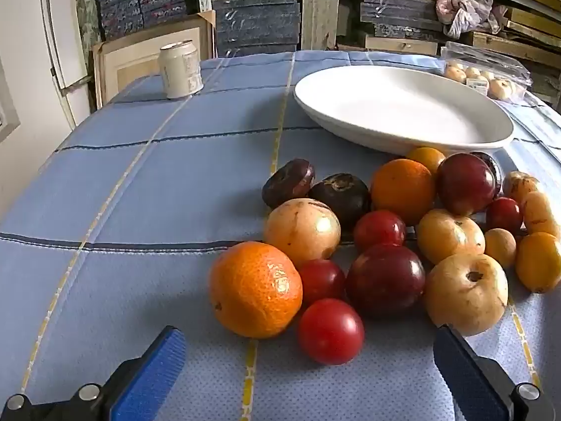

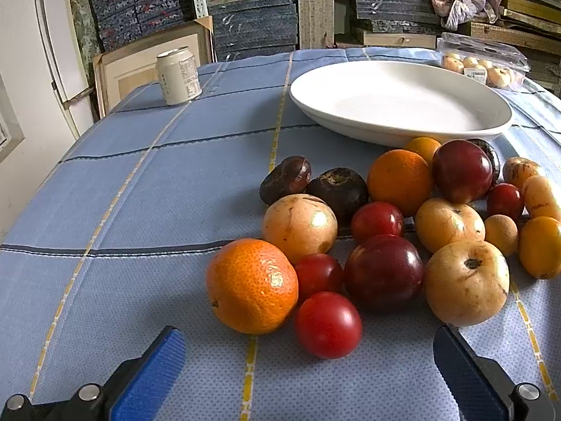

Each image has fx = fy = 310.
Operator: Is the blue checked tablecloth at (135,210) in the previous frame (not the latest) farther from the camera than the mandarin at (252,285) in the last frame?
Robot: yes
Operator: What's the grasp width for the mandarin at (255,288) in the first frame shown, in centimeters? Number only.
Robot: 4.4
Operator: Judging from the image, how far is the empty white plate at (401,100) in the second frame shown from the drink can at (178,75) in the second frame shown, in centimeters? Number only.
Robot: 33.1
